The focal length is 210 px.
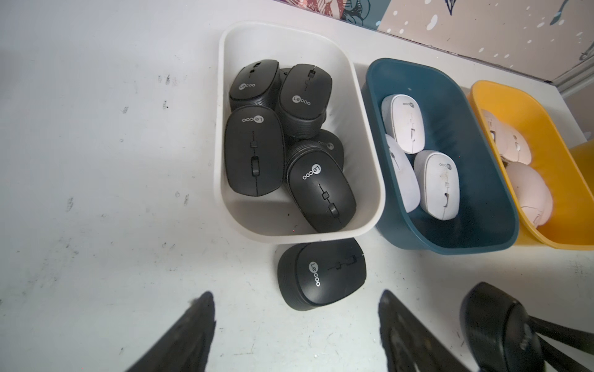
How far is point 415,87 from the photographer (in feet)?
1.067

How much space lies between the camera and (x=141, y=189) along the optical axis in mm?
215

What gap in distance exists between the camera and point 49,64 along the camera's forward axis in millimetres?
238

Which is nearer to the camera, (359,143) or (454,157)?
(359,143)

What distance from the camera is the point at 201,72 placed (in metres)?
0.286

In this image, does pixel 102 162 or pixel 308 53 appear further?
pixel 308 53

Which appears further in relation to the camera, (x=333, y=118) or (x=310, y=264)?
(x=333, y=118)

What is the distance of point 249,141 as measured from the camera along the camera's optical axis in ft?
0.642

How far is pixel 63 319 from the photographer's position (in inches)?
6.59

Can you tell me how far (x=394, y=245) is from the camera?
0.250 metres

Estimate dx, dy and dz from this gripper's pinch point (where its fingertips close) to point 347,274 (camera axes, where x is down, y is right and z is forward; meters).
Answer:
(0.037, 0.052, 0.114)

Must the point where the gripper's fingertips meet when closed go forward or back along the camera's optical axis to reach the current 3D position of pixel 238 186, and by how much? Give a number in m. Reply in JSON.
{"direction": "forward", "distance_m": 0.094}

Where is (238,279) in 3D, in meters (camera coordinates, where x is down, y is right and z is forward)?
(0.091, -0.056, 0.208)

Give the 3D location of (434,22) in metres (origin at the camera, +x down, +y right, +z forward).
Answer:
(-0.327, 0.305, 0.457)

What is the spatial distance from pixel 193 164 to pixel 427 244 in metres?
0.255

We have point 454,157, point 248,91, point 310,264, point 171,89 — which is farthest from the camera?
point 454,157

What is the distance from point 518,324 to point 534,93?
0.620 metres

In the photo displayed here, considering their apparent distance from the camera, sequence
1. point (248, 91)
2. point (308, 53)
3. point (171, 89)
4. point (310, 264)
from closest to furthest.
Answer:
point (310, 264) < point (248, 91) < point (171, 89) < point (308, 53)

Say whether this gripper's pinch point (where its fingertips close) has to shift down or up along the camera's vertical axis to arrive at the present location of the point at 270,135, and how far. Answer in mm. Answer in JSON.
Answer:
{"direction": "up", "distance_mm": 92}

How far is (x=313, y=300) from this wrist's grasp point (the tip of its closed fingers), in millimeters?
110

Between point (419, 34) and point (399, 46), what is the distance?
105 millimetres

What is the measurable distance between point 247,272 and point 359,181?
0.151m

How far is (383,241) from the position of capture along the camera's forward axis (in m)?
0.262

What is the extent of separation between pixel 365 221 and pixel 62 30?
416mm

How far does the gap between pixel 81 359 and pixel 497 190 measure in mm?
447

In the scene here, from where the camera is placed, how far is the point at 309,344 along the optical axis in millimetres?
203

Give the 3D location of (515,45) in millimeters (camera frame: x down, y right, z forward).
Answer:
(-308, 533, 503)
